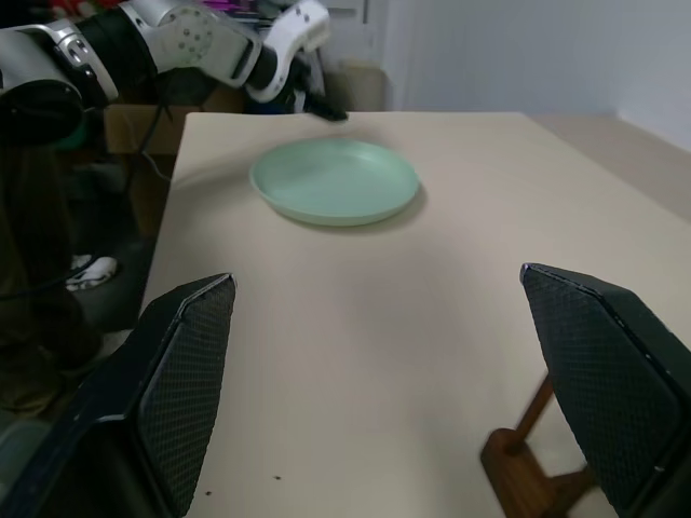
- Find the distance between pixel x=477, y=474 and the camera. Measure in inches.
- 9.7 inches
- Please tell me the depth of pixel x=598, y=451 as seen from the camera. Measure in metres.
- 0.073 metres
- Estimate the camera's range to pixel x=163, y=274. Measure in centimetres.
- 35.8 centimetres
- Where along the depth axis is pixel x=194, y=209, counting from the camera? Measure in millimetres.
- 439 millimetres
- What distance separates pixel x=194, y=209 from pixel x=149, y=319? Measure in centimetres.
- 39.0 centimetres
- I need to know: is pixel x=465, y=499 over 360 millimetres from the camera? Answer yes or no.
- no
